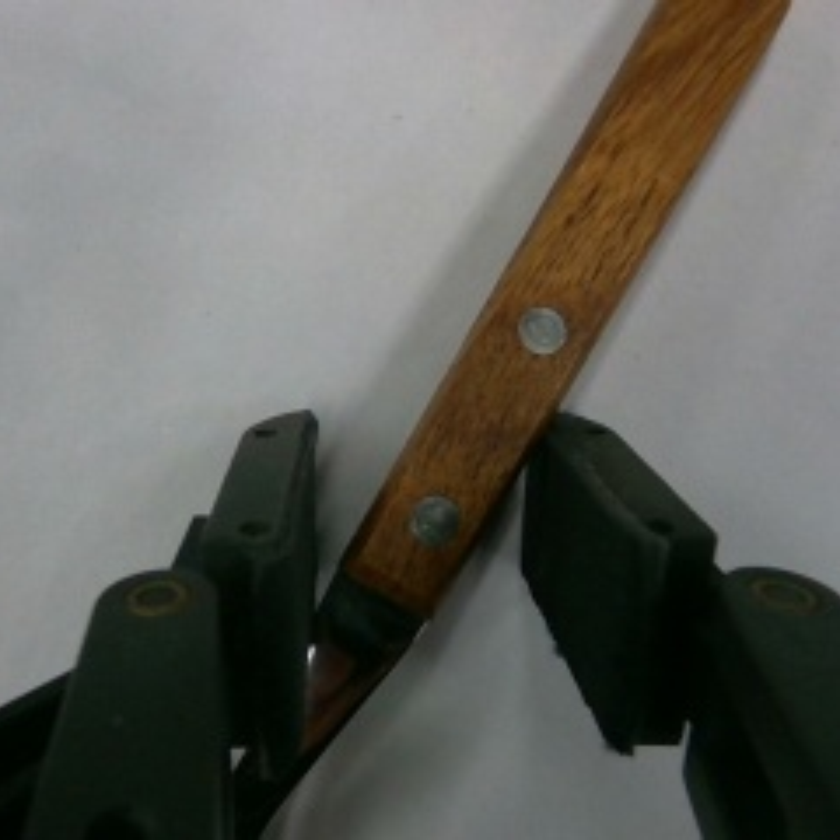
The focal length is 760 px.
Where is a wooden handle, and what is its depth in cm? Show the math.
Pixel: (698, 50)
Opposite edges: (514, 259), (608, 313)
Span in the image = sqrt((608 - 514)**2 + (313 - 259)**2) = 108 px
Real span ~ 1.2 cm
Depth = focal length * real span / span in the image = 760 * 1.2 / 108 = 8.4 cm
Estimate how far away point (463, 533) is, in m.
0.088
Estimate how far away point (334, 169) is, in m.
0.110
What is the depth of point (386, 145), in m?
0.110
